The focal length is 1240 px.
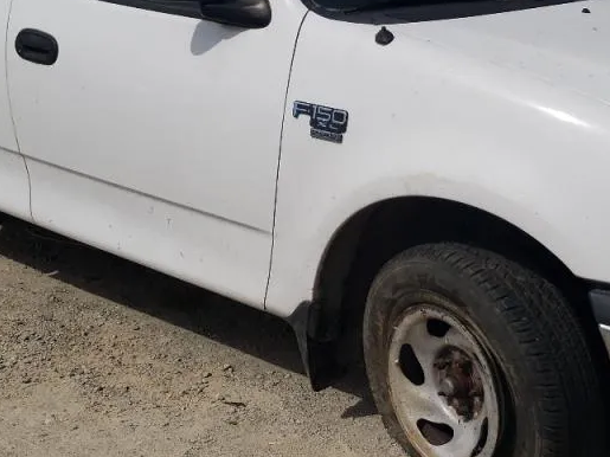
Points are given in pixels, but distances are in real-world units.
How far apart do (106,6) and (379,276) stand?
4.74 feet

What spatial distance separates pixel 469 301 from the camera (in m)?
3.39

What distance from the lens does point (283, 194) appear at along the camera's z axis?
383cm

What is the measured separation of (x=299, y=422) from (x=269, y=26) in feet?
4.47

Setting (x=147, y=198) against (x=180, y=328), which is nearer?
(x=147, y=198)

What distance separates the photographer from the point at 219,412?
172 inches

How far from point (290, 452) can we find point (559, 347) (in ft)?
3.73

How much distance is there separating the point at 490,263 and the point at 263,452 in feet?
3.69

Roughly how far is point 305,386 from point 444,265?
1.25 meters

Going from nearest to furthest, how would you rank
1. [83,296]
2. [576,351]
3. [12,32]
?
[576,351] → [12,32] → [83,296]

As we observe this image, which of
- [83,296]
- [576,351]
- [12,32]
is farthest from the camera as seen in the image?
[83,296]

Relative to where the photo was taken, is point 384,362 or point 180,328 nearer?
point 384,362

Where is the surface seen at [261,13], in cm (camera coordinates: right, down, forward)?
(-13, -67, 384)

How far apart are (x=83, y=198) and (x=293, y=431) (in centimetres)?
119

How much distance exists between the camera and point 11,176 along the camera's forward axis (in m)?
4.97

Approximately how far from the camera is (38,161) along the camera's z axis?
188 inches

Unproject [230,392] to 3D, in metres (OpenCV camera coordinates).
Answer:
(-0.27, 0.59, 4.52)

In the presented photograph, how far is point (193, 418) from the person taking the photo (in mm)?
4332

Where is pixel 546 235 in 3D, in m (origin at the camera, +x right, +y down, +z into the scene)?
(0.62, 0.02, 3.18)

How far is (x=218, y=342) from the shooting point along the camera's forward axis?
498cm

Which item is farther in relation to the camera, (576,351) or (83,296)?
(83,296)

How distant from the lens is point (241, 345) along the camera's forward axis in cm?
496

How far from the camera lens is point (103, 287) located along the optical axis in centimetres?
563
